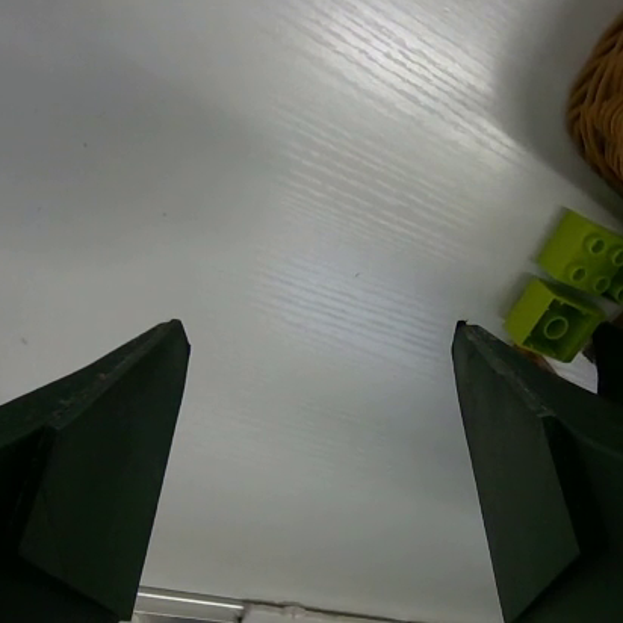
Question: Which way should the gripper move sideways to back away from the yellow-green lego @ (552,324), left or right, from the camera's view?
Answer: Left.

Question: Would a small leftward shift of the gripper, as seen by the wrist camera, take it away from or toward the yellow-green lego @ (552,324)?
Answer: Away from.

